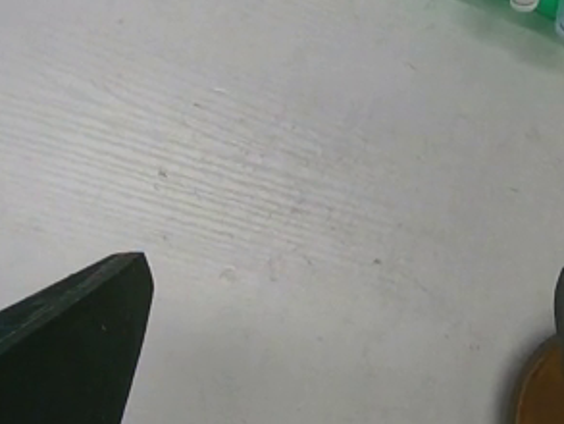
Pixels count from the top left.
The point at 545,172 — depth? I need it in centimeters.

approximately 38.4 cm

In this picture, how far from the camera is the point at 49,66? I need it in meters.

approximately 0.357 m

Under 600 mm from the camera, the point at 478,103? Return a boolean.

true

